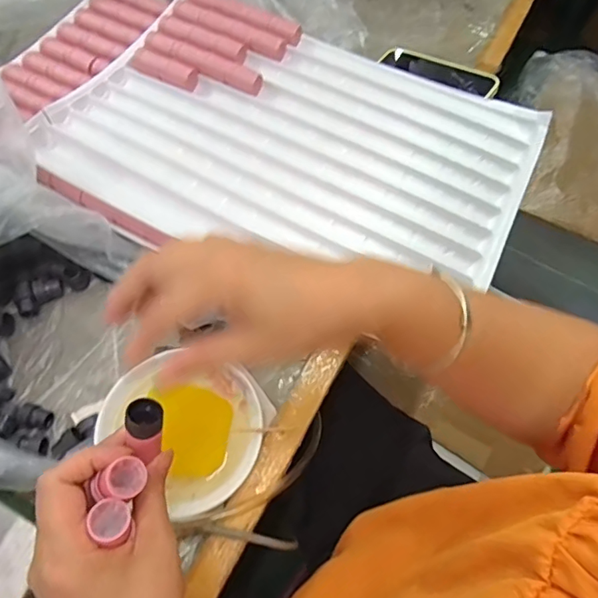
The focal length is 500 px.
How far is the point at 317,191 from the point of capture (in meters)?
0.483

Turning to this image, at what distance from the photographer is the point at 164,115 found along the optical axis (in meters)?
0.510

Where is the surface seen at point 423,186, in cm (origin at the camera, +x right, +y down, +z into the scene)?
(12.4, -11.2, 49.6)

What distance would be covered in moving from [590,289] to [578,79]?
392 millimetres

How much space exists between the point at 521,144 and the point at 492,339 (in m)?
0.311

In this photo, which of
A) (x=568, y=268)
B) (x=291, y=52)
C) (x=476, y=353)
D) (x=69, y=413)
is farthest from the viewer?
(x=568, y=268)

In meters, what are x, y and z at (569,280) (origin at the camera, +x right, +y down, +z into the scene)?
(0.502, -0.034, 0.920)

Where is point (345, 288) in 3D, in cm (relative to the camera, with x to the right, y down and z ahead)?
(2.4, -0.6, 25.3)

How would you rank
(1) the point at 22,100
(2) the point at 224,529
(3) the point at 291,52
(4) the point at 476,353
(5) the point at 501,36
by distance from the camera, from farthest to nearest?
(5) the point at 501,36
(3) the point at 291,52
(1) the point at 22,100
(2) the point at 224,529
(4) the point at 476,353

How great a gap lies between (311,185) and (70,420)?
0.308 metres

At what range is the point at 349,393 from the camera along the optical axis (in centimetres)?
59.1

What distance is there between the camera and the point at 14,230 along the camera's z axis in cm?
35.8

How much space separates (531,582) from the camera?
223mm

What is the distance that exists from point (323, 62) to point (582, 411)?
0.453 m

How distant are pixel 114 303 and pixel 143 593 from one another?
15.2 centimetres

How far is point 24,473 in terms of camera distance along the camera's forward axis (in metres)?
0.380

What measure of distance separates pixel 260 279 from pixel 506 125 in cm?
41.7

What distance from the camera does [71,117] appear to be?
484 mm

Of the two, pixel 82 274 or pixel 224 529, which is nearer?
pixel 224 529

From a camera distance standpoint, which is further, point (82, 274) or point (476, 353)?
point (82, 274)

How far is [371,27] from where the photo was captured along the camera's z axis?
27.05 inches

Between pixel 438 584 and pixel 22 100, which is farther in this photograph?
pixel 22 100

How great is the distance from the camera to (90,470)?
263mm
